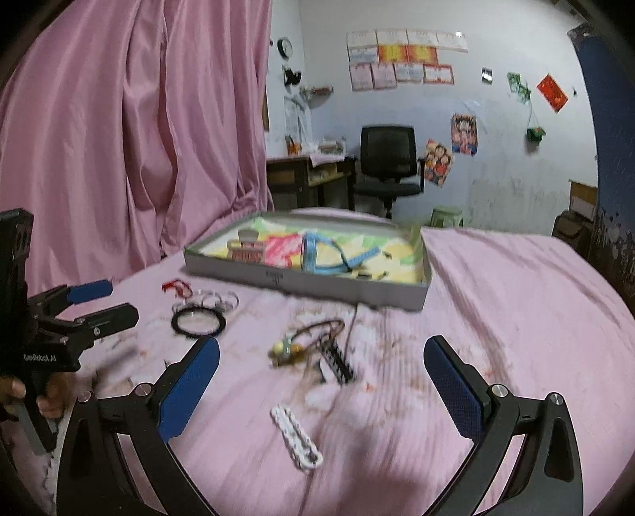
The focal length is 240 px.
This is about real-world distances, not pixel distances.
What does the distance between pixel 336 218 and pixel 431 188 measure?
1795mm

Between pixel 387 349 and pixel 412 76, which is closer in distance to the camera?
pixel 387 349

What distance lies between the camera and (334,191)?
2191 mm

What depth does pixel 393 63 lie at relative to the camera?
151.3cm

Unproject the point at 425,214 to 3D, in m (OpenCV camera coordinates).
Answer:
(0.953, -0.472, 2.019)

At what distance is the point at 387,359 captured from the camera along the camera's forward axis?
0.615 feet

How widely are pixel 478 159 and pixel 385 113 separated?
89.8 centimetres

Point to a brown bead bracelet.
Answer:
(310, 341)

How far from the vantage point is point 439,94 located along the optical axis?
4.954 ft

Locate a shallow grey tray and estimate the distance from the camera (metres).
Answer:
(301,280), 0.280 metres

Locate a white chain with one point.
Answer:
[295,436]

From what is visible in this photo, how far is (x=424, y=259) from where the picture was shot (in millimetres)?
322

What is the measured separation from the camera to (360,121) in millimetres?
1854

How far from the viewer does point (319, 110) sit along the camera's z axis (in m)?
1.912

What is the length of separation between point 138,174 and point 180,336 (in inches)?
21.98

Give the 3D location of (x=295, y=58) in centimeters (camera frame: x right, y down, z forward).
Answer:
(-20.9, -183.1, 154.6)

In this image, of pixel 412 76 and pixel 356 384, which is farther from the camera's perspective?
pixel 412 76

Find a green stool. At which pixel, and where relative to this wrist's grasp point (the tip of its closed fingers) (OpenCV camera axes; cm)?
(446, 216), offset (99.8, -43.8, 158.6)

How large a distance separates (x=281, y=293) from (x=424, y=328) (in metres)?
0.169

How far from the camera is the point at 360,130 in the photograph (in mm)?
1891

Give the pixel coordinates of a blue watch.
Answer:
(317, 254)

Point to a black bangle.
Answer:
(198, 322)

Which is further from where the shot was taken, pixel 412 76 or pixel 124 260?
pixel 412 76
